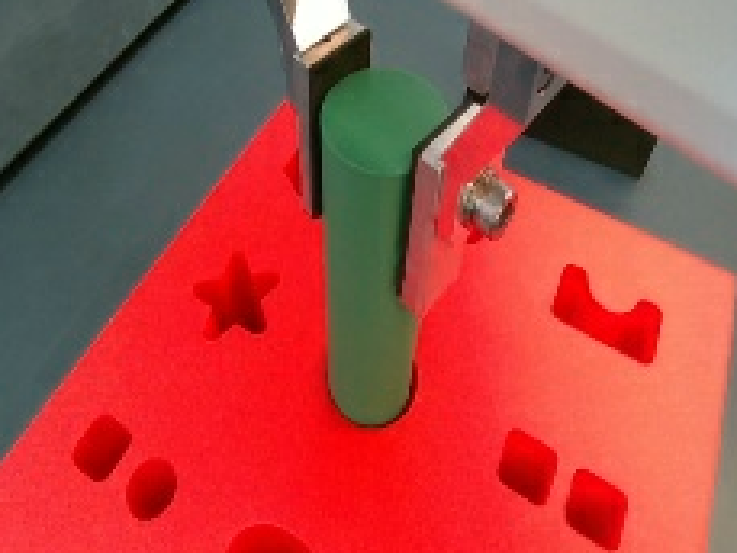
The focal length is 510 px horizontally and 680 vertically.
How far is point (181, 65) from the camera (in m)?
0.38
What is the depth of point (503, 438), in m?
0.18
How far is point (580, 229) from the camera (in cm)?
22.9
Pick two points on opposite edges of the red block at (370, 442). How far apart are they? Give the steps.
Actual size ≈ 24.5 cm
Edges: (49, 405), (711, 483)
Size in pixels = √((711 - 49)² + (483 - 405)²) = 667 px
